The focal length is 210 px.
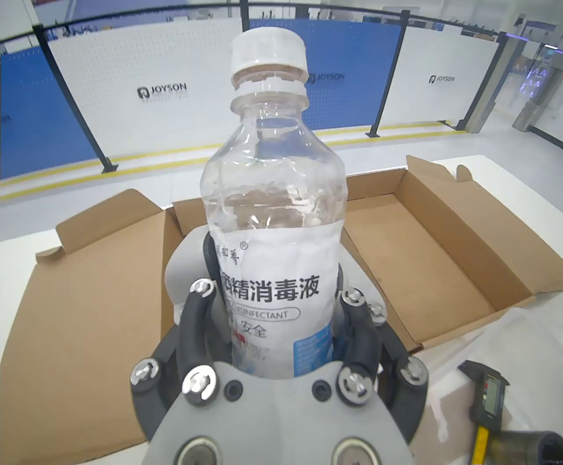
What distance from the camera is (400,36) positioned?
1794mm

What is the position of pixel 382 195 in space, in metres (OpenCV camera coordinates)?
(0.247, -0.108, 0.486)

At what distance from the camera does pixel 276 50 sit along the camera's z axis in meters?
0.082

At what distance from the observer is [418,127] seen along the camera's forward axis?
255.7 cm

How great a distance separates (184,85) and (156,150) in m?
0.699

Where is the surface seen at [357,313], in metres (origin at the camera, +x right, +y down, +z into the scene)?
(0.033, 0.029, 0.086)

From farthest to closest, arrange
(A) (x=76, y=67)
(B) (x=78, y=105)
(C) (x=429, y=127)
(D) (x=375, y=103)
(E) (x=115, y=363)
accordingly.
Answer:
(C) (x=429, y=127) → (D) (x=375, y=103) → (B) (x=78, y=105) → (A) (x=76, y=67) → (E) (x=115, y=363)

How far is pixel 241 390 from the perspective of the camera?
60 mm

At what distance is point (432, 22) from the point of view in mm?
1759

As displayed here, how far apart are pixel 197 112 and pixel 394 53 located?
197.0 cm

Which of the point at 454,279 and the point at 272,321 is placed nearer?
the point at 272,321

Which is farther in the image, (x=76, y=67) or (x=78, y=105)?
(x=78, y=105)

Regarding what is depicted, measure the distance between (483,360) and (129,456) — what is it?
0.460 meters

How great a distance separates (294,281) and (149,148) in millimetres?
2535

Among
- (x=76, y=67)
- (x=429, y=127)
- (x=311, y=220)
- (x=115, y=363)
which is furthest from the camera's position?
(x=429, y=127)

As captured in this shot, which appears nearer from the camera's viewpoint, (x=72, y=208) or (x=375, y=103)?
(x=72, y=208)

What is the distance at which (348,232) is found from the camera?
1.358 ft

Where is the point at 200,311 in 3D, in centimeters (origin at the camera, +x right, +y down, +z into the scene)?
(-3.1, 2.8, 8.4)

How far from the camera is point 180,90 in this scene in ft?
5.786

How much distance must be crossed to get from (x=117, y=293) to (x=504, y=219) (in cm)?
74.7

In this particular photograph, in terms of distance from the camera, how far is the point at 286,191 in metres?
0.080

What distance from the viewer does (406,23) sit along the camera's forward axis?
172.4 cm

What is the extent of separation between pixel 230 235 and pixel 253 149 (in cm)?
3.6
